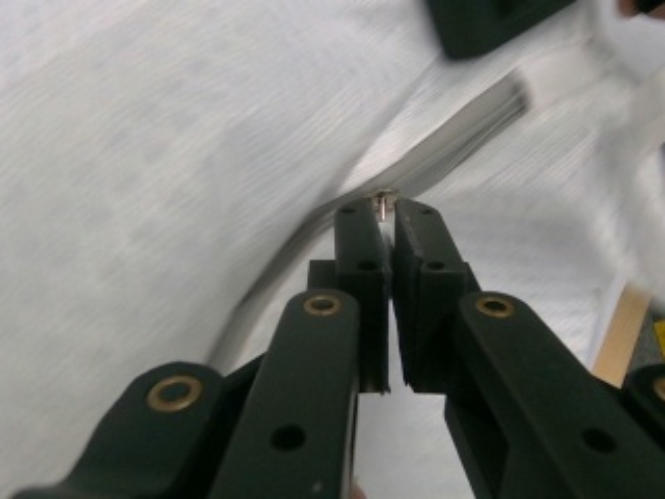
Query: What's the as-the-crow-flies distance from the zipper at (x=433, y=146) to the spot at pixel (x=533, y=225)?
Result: Roughly 0.051 m in a straight line.
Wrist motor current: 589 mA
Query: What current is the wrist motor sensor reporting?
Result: 589 mA
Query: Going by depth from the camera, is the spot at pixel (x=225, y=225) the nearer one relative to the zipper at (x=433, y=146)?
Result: Yep.
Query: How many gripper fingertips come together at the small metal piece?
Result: Two fingertips come together there.
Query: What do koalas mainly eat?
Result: Koalas mainly eat eucalyptus leaves.
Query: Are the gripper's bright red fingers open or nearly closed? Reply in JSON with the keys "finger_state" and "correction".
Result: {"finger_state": "nearly closed", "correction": "The gripper's fingers are black, not bright red."}
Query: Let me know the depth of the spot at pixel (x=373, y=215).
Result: 0.110 m.
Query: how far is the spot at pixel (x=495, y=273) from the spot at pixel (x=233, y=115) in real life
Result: I'd say 0.104 m.
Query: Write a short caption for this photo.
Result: A robot gripper reaches for a small metal pull on a grey strip running across white fabric.
